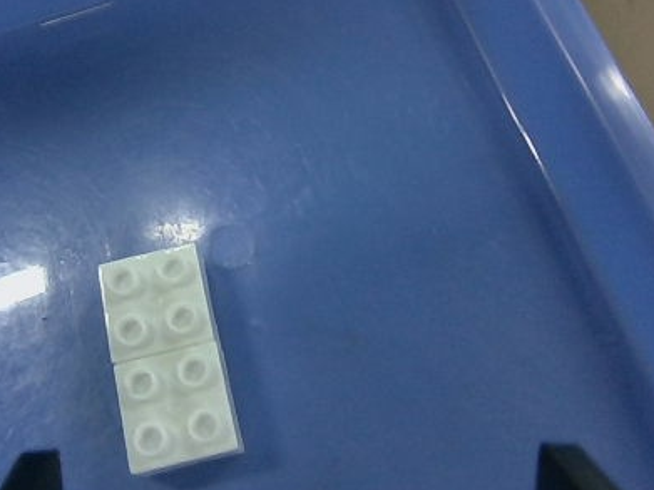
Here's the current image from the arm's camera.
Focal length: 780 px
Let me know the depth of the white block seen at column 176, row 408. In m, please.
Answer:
0.226
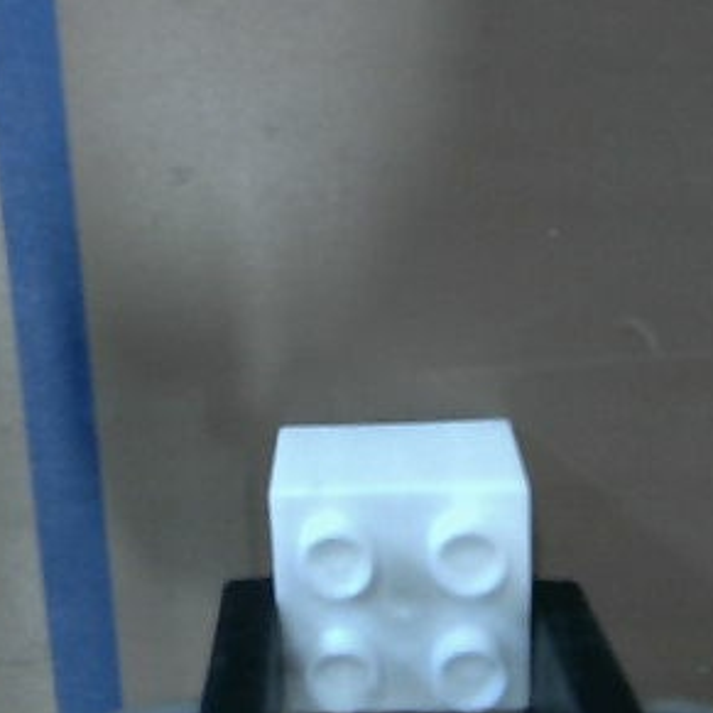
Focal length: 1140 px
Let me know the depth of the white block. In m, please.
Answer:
0.143
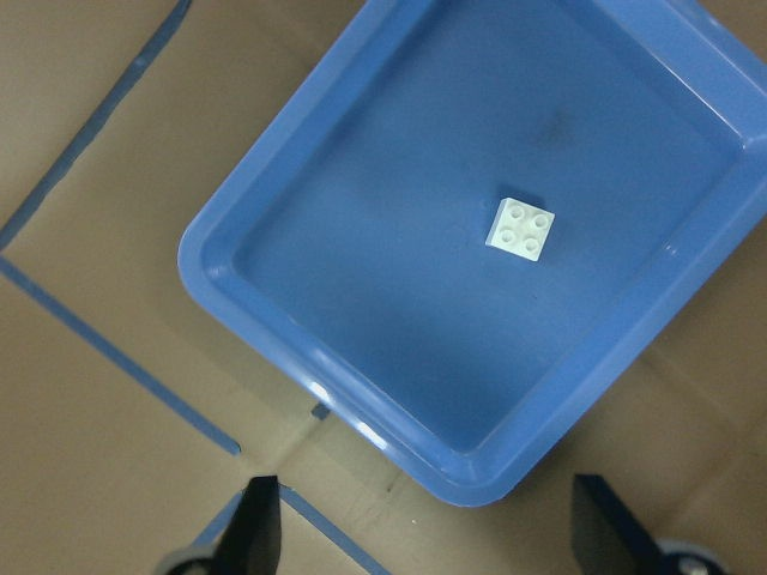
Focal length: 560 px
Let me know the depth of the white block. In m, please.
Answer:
0.350
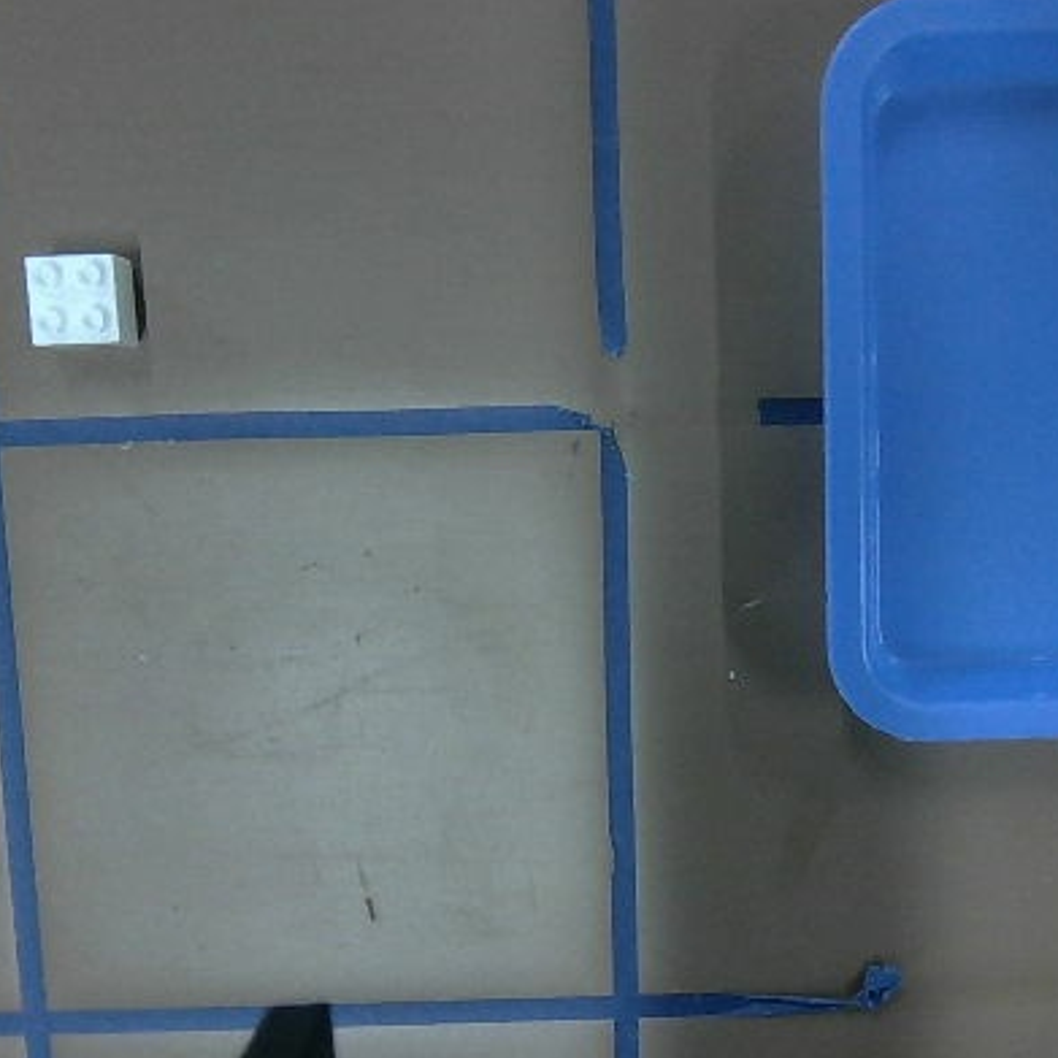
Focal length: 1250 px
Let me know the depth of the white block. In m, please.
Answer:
0.458
